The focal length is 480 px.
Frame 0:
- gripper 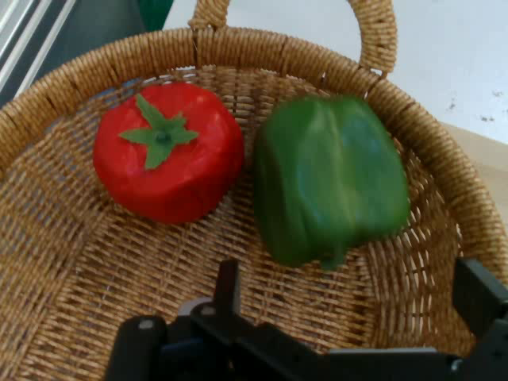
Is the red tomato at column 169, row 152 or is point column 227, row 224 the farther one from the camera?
It's point column 227, row 224.
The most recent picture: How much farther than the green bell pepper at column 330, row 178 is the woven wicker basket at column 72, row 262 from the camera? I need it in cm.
Around 6.3cm, I think.
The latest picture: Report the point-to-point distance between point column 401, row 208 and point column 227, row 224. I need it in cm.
Estimated: 11.1cm.
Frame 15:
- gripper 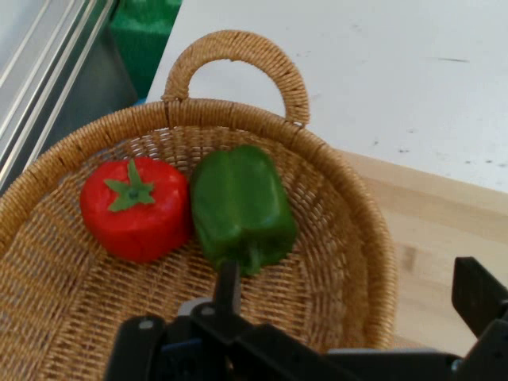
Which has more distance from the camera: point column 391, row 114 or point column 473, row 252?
Point column 391, row 114 lies farther out.
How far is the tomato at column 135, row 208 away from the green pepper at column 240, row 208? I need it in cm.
Somewhere around 7.0cm.
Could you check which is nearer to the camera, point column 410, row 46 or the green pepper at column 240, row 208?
The green pepper at column 240, row 208 is in front.
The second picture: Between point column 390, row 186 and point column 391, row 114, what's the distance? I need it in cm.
My estimate is 8.5cm.
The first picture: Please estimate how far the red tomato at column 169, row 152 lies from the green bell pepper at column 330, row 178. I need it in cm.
Looks like 8.0cm.
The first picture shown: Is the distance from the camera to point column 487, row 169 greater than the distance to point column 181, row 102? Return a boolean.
True
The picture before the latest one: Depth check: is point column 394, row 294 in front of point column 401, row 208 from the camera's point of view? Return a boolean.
False
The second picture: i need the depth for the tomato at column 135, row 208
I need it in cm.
Its depth is about 32.0cm.
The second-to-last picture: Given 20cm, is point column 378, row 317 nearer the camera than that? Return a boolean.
False
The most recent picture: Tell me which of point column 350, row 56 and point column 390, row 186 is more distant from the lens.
Point column 350, row 56 is further away.
